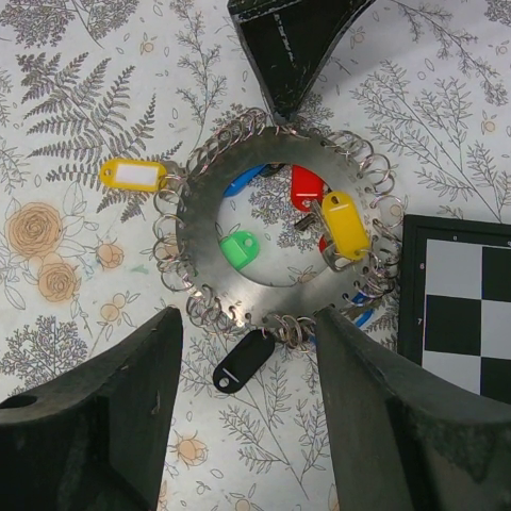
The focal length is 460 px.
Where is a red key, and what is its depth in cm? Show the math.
Location: (307, 186)
Edges: (306, 211), (308, 171)
Apparent span = √((308 − 306)² + (211 − 171)²) = 40 px
Actual span ≈ 2.8 cm
Distance = focal length × actual span / apparent span = 460 × 2.8 / 40 = 32.2 cm
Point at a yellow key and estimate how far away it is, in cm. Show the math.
Location: (338, 207)
Edges: (331, 193), (359, 259)
Apparent span = √((359 − 331)² + (259 − 193)²) = 72 px
Actual span ≈ 4.9 cm
Distance = focal length × actual span / apparent span = 460 × 4.9 / 72 = 31.3 cm
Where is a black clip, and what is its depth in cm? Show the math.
Location: (247, 357)
Edges: (218, 389), (269, 332)
Apparent span = √((269 − 218)² + (389 − 332)²) = 76 px
Actual span ≈ 4.9 cm
Distance = focal length × actual span / apparent span = 460 × 4.9 / 76 = 29.7 cm
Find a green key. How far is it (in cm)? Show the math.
Location: (241, 244)
Edges: (226, 258), (256, 237)
Apparent span = √((256 − 226)² + (258 − 237)²) = 37 px
Actual span ≈ 2.5 cm
Distance = focal length × actual span / apparent span = 460 × 2.5 / 37 = 31.1 cm
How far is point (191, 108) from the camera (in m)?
0.337
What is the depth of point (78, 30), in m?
0.349
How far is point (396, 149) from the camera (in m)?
0.331
